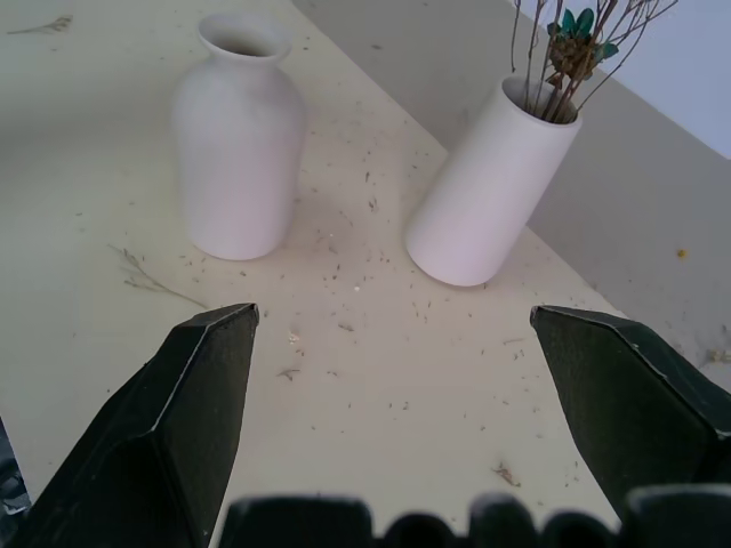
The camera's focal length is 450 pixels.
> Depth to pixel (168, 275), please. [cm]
29.6 centimeters
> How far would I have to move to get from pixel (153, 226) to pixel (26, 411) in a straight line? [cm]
13.7 centimeters
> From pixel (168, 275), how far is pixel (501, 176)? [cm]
22.1 centimeters
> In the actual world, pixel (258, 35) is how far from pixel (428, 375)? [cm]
22.8 centimeters
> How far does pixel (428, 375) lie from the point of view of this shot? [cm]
30.4 centimeters
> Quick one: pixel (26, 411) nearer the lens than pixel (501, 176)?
Yes
